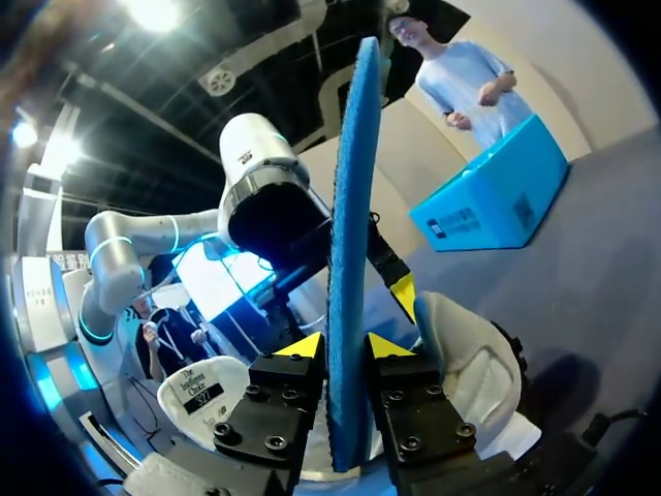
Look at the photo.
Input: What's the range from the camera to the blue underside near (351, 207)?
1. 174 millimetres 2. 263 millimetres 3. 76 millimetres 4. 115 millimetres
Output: 3.
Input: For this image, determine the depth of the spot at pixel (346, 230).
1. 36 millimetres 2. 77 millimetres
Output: 2.
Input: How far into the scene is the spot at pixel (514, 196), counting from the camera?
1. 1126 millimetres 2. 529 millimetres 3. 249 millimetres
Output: 3.
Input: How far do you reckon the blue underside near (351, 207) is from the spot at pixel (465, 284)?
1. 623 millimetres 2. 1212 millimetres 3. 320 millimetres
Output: 3.
